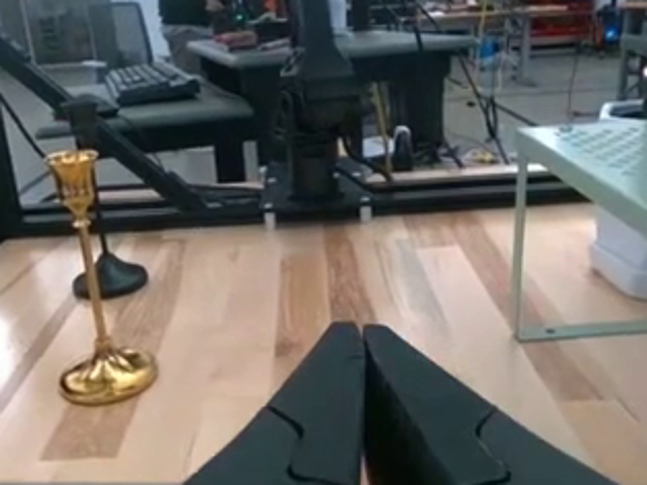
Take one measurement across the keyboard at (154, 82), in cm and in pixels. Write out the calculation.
Physical span ≈ 16.7 cm
Edges: (108, 88), (194, 78)
Span in pixels = sqrt((194 - 108)^2 + (88 - 78)^2) = 87 px
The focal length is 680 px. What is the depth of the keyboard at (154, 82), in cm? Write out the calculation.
Distance = focal length * physical span / span in pixels = 680 * 16.7 / 87 = 130.5 cm
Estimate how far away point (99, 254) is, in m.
0.665
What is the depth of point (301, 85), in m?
0.702
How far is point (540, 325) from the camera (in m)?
0.496
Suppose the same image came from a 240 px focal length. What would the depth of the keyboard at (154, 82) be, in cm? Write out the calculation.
Distance = focal length * physical span / span in pixels = 240 * 16.7 / 87 = 46.1 cm
